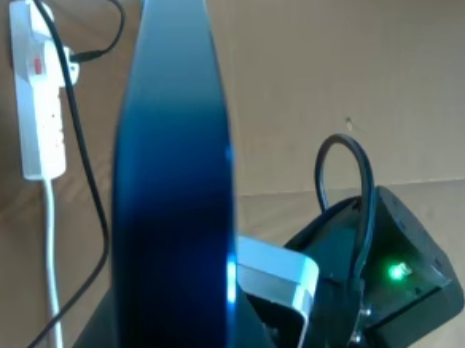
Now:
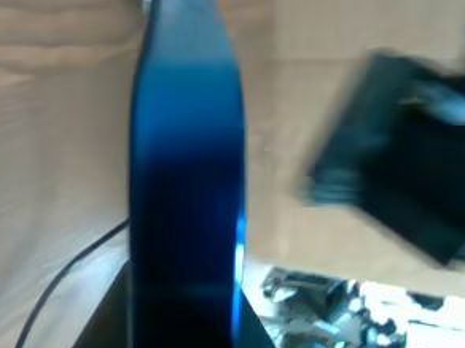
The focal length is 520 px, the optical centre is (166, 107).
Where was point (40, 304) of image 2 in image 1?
out of view
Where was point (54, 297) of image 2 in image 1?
out of view
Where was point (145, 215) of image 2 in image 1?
on the gripper
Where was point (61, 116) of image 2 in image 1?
out of view
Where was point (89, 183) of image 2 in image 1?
out of view
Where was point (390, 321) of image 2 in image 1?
out of view
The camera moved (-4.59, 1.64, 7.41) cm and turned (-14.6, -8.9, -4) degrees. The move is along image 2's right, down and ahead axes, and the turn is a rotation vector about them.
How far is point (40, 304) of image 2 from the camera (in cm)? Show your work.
Same point in image 1: out of view, so can't triangulate
Estimated depth ≈ 38.9 cm
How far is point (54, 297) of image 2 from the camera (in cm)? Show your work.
Same point in image 1: out of view, so can't triangulate
Estimated depth ≈ 40.5 cm
